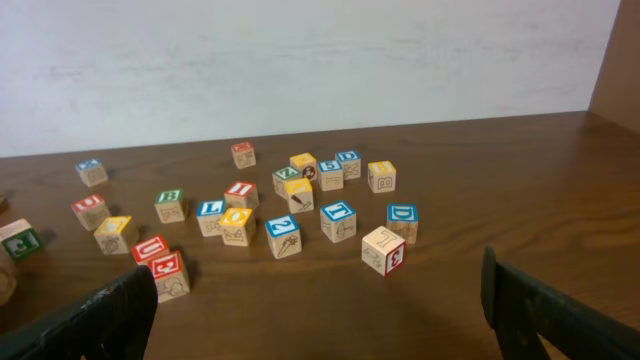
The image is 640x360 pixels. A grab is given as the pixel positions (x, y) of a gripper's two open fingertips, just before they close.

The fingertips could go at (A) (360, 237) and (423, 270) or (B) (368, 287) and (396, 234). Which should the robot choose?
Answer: A

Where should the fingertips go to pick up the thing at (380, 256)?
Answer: [[343, 254], [425, 260]]

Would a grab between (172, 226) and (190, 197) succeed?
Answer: Yes

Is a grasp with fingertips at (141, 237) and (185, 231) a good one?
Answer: No

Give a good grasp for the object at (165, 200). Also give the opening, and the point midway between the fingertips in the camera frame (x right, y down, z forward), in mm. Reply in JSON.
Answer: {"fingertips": [[154, 214], [195, 209]], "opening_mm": 51, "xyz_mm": [-180, 42, 410]}

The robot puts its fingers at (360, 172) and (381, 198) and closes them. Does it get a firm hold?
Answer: No

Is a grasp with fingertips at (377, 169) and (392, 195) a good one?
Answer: Yes

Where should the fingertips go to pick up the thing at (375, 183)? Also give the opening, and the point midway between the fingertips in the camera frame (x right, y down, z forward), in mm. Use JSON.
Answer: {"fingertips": [[359, 177], [403, 188]], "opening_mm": 64, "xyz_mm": [85, 6, 436]}

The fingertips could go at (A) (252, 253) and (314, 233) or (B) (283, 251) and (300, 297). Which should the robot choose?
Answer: A

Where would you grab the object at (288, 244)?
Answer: [[260, 251], [306, 235]]

